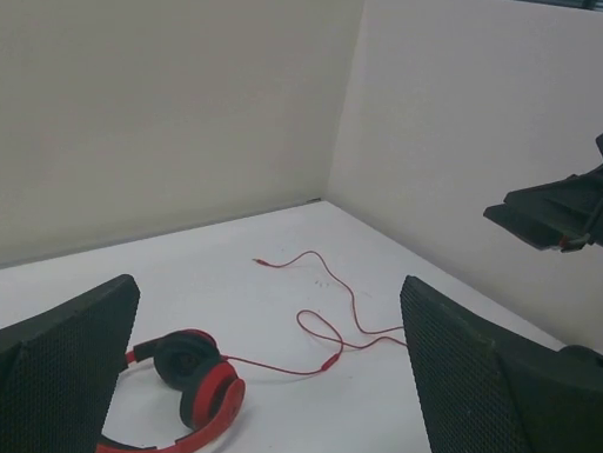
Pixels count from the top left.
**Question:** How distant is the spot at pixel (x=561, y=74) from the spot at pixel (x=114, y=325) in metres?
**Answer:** Approximately 0.900 m.

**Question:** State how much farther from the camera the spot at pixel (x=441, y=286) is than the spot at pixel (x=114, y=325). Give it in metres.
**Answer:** Approximately 0.854 m.

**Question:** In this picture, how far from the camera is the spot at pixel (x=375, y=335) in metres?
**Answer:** Approximately 0.795 m.

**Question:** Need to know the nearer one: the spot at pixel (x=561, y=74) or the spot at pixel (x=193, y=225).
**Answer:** The spot at pixel (x=561, y=74).

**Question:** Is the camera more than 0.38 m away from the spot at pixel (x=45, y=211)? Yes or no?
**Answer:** Yes.

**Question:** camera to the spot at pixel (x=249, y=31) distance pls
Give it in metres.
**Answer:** Approximately 0.918 m.

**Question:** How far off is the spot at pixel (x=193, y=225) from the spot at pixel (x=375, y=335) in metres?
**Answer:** Approximately 0.496 m.

